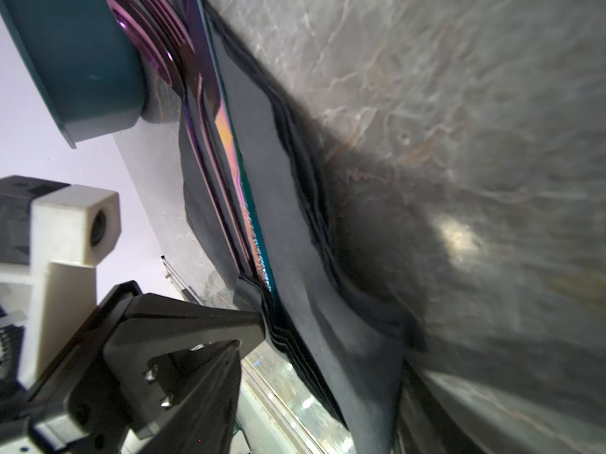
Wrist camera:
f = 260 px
<question>Work out how far the spot at pixel column 96, row 123 is from the camera's viewpoint. Measure in centimetres. Just the number.</question>
<answer>21.2</answer>
<question>What is the true 3D distance from the spot at pixel column 80, row 276 to the spot at pixel column 381, row 70? Measure in centimetres. Just the number.</question>
<answer>17.4</answer>
<question>Which is the closer of the two, the spot at pixel column 254, row 325 or the spot at pixel column 381, row 70?</question>
<answer>spot at pixel column 381, row 70</answer>
<question>Checking: how far is the spot at pixel column 184, row 90 from my camera right now? Measure in centimetres. Just the number.</question>
<answer>15.0</answer>
<question>Quick one: depth of the spot at pixel column 116, row 61? Measure in centimetres. Just the number.</question>
<answer>18.7</answer>
<question>Estimate the real-world distance between the spot at pixel column 184, row 90 and the spot at pixel column 96, row 123. Measure in centimetres. Just the number.</question>
<answer>11.7</answer>
